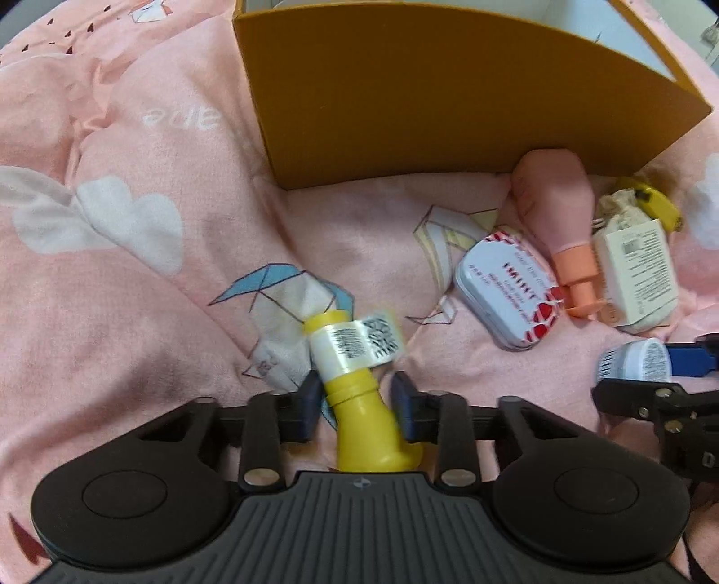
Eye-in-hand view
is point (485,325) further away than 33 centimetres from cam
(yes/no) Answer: no
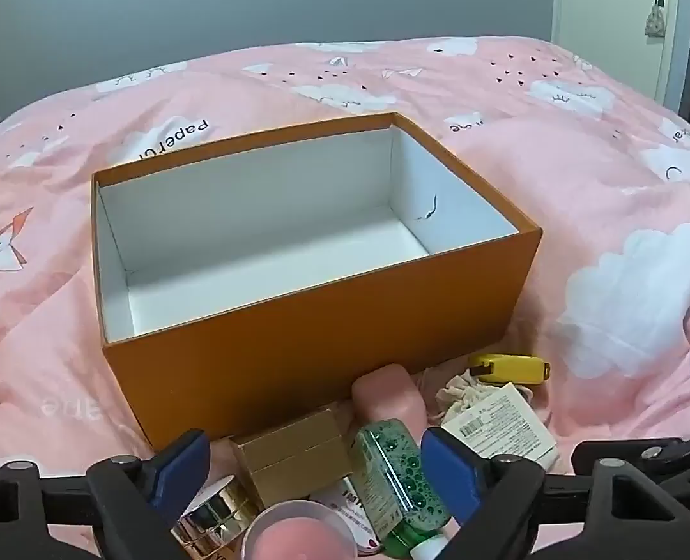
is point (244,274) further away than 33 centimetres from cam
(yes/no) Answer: yes
